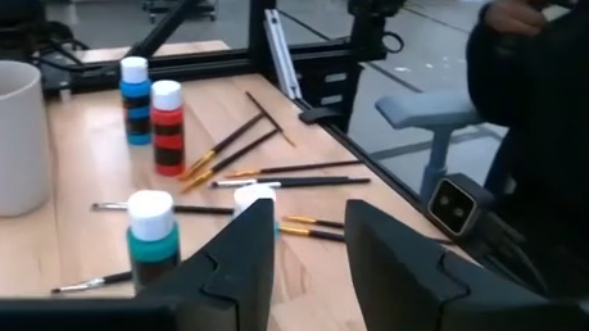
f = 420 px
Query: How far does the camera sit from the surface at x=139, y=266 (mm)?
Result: ~265 mm
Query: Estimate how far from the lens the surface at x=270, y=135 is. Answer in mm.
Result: ~534 mm
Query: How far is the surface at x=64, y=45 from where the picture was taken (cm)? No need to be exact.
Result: ~67 cm
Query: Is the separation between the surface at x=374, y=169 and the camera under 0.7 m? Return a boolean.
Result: True
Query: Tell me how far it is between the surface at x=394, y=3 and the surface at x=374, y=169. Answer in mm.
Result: ~409 mm
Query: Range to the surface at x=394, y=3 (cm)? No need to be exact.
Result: ~76 cm
